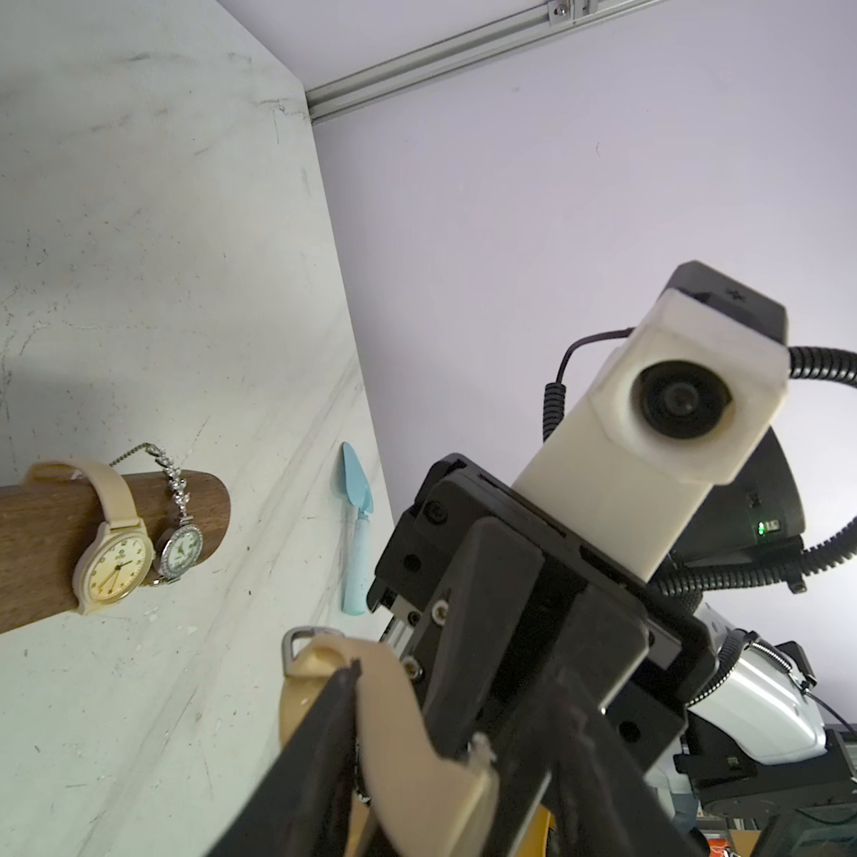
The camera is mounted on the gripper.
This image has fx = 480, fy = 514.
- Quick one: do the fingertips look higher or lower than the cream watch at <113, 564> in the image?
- Lower.
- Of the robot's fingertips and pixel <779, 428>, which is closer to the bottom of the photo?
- The robot's fingertips.
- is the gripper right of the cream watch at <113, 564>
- Yes.
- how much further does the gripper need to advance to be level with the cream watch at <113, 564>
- 9.7cm.
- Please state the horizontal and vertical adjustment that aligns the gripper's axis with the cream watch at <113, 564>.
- 15.0cm to the left / 5.7cm down.
